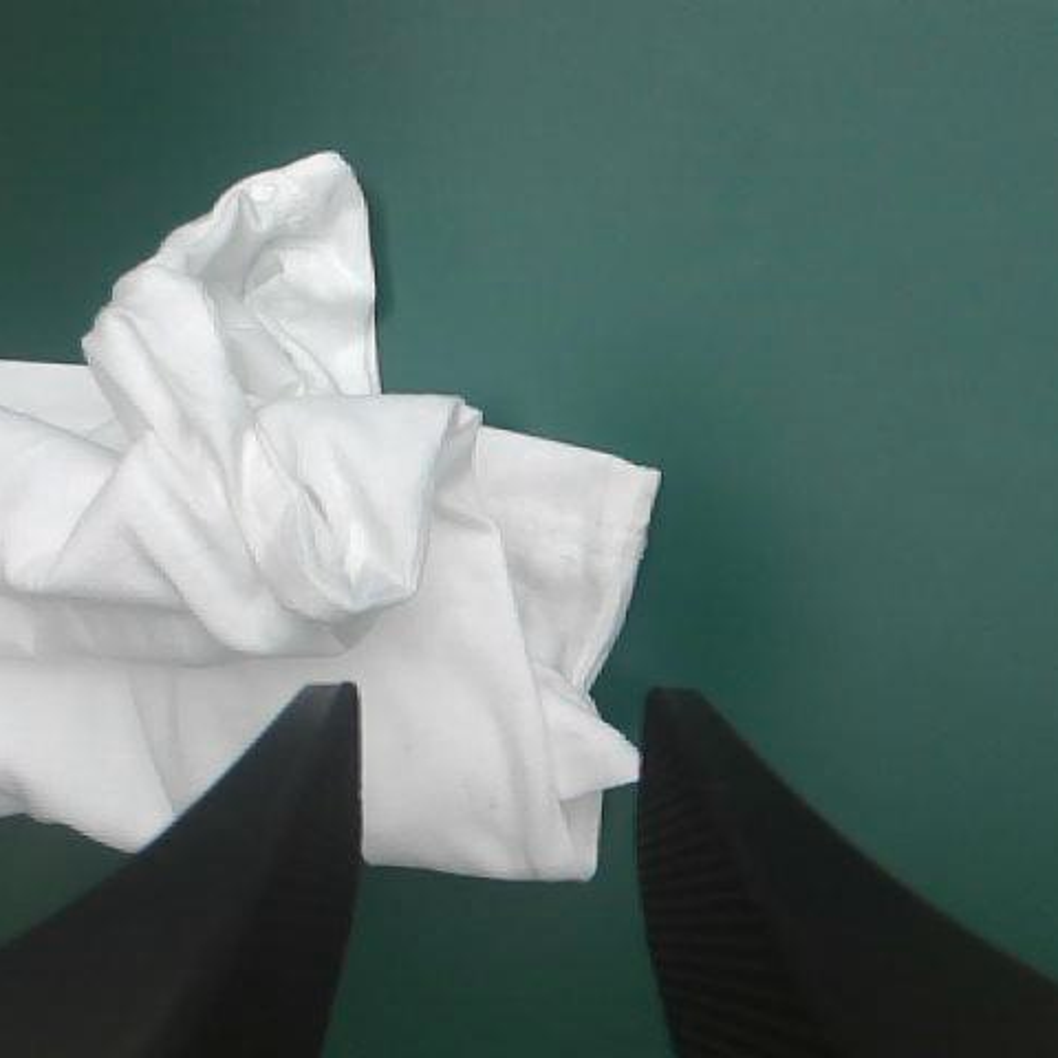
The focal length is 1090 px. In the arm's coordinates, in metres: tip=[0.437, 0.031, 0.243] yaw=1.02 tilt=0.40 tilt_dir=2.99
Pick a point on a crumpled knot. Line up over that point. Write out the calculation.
Crumpled knot: at (281, 441)
Going straight down, the gripper lands at: (588, 613)
Error right in the picture ≈ -0.067 m
Error up in the picture ≈ 0.040 m
Picture right, in the arm's axes = (cos(yaw), sin(yaw)) = (cos(1.02), sin(1.02)) = (0.523, 0.852)
Picture up, in the arm's axes = (-sin(yaw), cos(yaw)) = (-0.852, 0.523)
Move = error right × picture right + error up × picture up = -0.067 × (0.523, 0.852) + 0.040 × (-0.852, 0.523) = (-0.069, -0.036) m
Target = tip + move = (0.437, 0.031) + (-0.069, -0.036) = (0.368, -0.005) m
Length of the move = √((-0.069)² + (-0.036)²) = 0.078 m
Lined up to begin with (within 0.02 m)? 0.078 ≥ 0.02, so no
